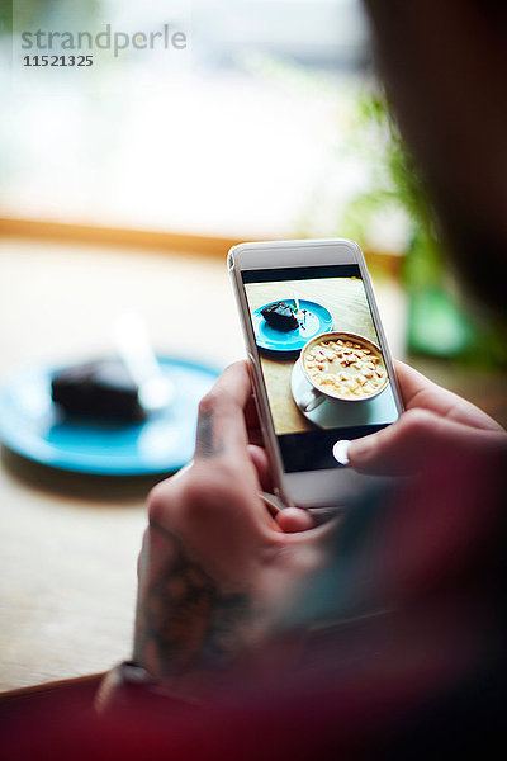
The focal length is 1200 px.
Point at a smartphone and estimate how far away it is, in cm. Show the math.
Location: (313, 360)
Endpoints: (298, 241), (331, 505)
Apparent span = √((331 - 298)² + (505 - 241)²) = 266 px
True span ≈ 14.4 cm
Depth = focal length × true span / apparent span = 1200 × 14.4 / 266 = 65.0 cm
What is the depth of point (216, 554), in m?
0.59
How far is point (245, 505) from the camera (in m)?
0.60
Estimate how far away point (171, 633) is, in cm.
58.3
